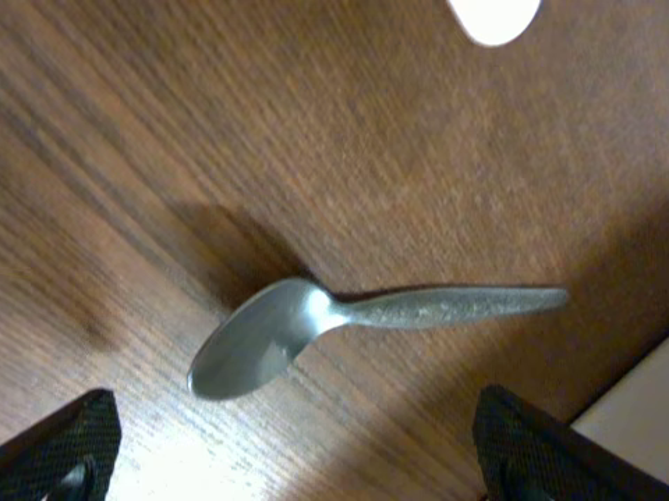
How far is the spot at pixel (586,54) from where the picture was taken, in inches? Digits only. 5.2
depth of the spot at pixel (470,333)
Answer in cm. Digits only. 14.9
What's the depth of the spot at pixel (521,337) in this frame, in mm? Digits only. 160
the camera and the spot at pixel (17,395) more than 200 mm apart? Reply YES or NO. NO
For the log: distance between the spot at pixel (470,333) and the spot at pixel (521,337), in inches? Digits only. 0.9
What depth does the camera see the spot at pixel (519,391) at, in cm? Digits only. 17.0
